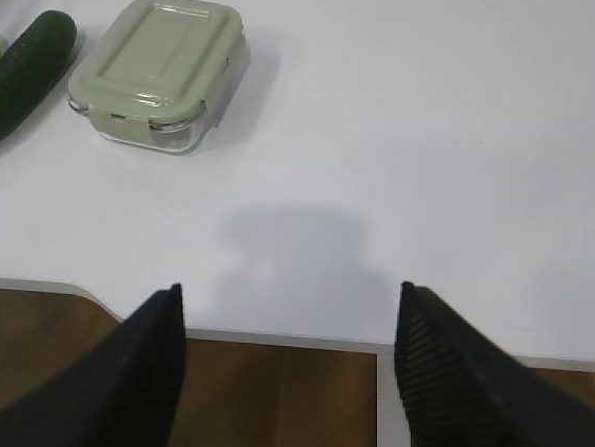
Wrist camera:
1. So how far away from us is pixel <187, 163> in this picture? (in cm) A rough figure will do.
40 centimetres
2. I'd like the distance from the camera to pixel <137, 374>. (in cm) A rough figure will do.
9 centimetres
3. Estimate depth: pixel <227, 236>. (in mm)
365 millimetres
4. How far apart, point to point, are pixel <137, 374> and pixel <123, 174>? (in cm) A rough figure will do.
33 centimetres
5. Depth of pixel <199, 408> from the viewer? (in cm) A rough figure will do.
112 centimetres
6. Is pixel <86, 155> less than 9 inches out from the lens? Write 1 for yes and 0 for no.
0
